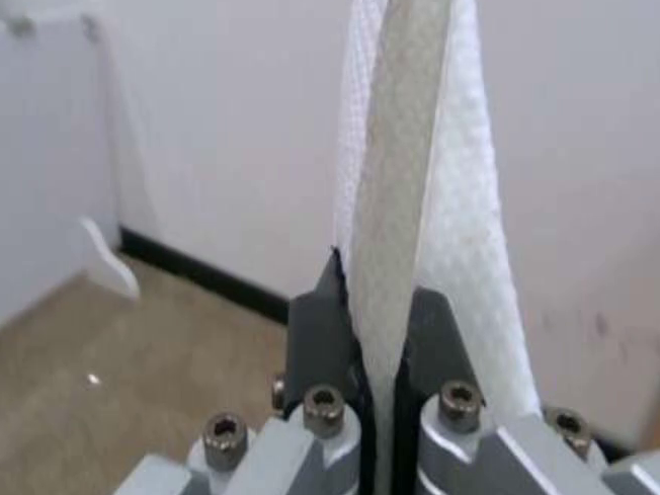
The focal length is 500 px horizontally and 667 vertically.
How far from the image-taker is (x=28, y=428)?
77.0 centimetres

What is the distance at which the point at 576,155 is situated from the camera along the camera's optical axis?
0.693m

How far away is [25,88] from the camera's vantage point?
87.7 centimetres

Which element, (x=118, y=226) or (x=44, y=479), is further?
(x=118, y=226)

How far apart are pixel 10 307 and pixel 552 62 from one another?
96.1cm

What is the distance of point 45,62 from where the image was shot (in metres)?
0.907

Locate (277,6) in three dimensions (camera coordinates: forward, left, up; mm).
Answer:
(833, 87, 298)

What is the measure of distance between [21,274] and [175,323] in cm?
29.3

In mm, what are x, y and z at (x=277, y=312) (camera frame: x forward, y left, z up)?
(1025, 109, -103)

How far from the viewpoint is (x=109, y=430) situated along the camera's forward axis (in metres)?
0.783

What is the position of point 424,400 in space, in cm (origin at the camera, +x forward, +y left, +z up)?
(9.6, -1.8, -2.3)

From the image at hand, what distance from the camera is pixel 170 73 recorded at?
981mm

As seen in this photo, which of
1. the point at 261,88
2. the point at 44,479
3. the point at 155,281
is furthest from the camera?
the point at 155,281

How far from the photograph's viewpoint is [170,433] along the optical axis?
2.586ft

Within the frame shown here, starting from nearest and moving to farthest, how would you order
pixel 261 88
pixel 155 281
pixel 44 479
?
pixel 44 479 < pixel 261 88 < pixel 155 281

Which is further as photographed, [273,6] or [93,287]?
[93,287]

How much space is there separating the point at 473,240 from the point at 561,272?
687 mm

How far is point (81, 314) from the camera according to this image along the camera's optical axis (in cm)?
100.6

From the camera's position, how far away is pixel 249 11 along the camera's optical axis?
2.821 ft

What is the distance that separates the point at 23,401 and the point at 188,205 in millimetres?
426

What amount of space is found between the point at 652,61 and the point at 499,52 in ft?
0.593

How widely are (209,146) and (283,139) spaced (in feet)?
0.590
